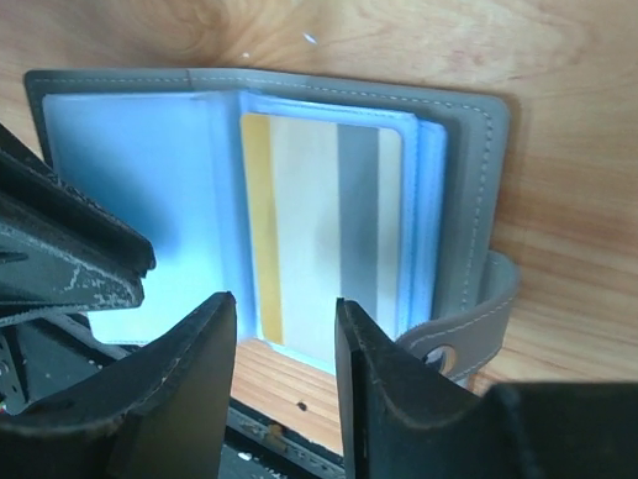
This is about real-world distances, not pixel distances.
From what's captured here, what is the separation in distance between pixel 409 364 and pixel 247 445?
196 millimetres

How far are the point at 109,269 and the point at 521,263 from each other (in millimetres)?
118

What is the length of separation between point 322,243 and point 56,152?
9.2 centimetres

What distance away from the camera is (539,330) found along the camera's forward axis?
0.148 meters

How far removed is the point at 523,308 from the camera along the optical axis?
14.8 centimetres

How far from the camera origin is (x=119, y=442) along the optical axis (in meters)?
0.060

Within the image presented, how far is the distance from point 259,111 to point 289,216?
0.110 feet

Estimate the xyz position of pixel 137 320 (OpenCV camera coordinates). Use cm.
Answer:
(-6.8, 3.0, 19.6)

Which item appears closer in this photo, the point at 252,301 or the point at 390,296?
the point at 390,296

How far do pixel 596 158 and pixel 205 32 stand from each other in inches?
4.83

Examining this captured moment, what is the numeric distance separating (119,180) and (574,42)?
13.8 centimetres

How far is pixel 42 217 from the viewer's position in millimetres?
149

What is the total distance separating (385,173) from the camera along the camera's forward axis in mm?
143

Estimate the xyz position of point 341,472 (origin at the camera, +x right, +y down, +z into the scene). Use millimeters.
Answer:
(10, 102, 232)

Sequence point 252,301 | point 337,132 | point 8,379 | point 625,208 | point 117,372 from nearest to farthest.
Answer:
1. point 117,372
2. point 625,208
3. point 337,132
4. point 252,301
5. point 8,379

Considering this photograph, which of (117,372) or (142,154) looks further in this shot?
(142,154)

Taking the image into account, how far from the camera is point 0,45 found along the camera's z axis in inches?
9.46

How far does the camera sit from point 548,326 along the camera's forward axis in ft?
0.481

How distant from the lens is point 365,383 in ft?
0.285

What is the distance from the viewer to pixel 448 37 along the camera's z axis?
5.19 inches

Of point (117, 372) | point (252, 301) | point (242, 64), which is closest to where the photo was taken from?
point (117, 372)

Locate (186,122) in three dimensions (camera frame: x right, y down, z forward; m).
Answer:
(-0.042, -0.037, 0.167)

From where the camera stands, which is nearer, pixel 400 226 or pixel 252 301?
pixel 400 226
